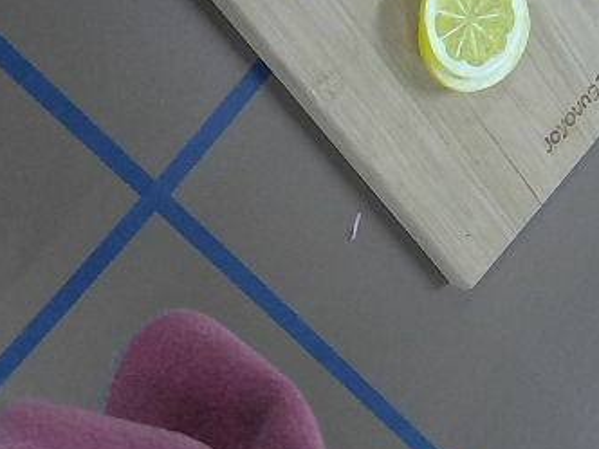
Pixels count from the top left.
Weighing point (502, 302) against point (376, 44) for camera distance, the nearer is point (376, 44).
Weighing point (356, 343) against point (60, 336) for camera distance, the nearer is point (60, 336).
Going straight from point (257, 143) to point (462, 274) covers 13.9 centimeters.
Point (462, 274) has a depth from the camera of 46.3 centimeters.
